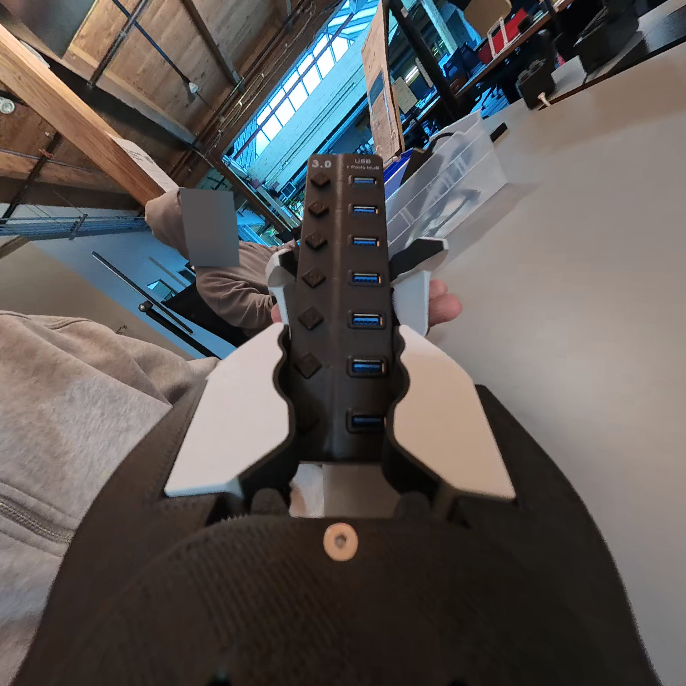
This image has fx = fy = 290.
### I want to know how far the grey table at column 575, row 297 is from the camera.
about 7.8 in

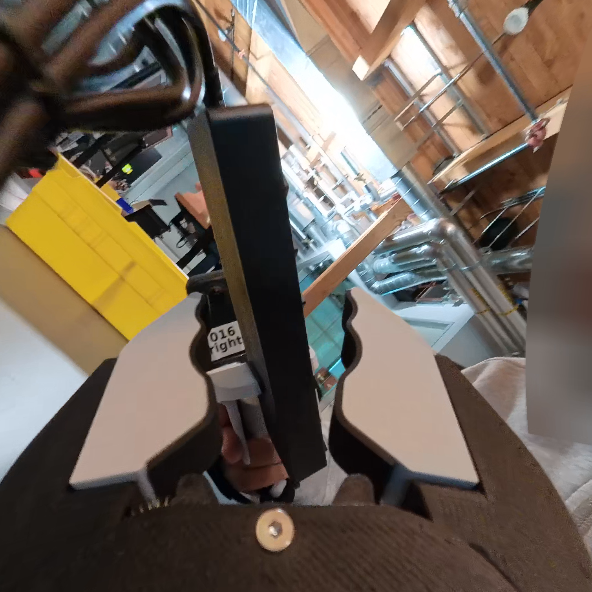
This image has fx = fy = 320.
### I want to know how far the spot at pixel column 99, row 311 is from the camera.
about 14.8 in

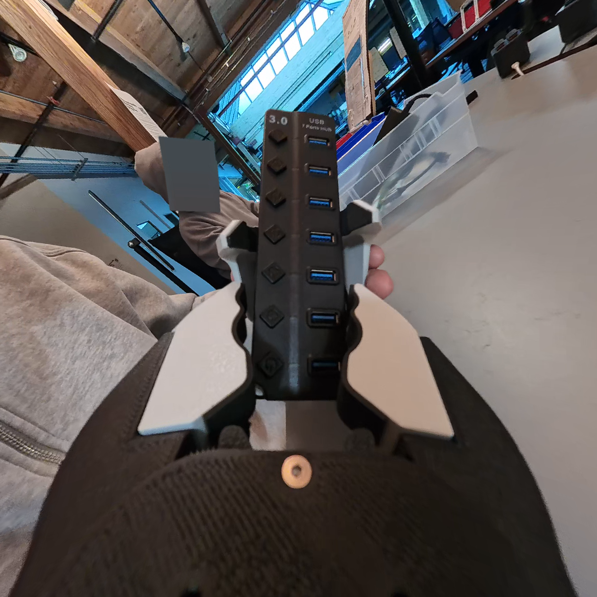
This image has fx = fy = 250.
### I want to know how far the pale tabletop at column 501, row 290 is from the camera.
about 7.2 in

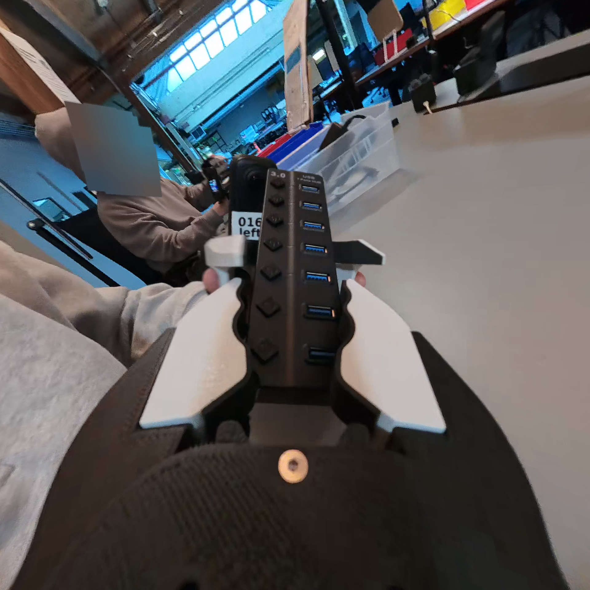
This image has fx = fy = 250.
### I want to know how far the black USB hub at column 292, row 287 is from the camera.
about 4.9 in

